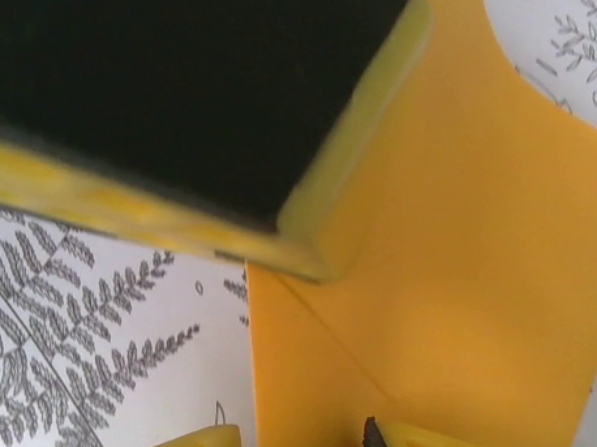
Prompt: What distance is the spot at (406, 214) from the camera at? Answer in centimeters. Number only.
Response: 12.9

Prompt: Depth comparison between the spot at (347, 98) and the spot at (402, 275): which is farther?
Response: spot at (402, 275)

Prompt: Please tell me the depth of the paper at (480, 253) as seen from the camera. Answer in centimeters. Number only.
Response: 12.7

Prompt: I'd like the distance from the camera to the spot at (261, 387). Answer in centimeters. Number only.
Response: 10.9

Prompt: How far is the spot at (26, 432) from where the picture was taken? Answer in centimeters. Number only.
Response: 11.4

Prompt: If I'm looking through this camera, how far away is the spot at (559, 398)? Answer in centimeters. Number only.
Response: 11.6

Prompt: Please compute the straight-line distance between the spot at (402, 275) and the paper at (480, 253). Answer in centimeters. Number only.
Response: 2.1

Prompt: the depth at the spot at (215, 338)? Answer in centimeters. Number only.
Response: 12.3

